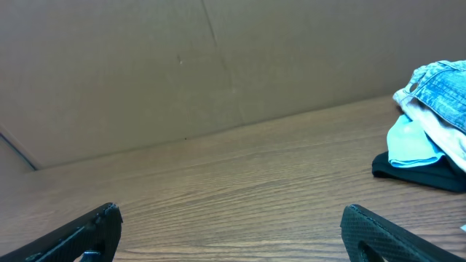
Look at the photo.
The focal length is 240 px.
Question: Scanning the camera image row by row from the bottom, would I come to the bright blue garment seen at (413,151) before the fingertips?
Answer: No

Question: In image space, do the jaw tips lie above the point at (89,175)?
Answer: No

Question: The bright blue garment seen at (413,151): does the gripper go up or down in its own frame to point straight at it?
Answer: Down

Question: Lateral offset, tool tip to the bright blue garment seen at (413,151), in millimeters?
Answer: 247 mm right

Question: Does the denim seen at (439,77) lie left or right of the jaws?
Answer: Right

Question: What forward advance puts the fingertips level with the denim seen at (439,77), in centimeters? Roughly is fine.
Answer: Approx. 28 cm

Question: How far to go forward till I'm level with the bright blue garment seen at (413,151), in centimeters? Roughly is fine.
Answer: Approx. 21 cm

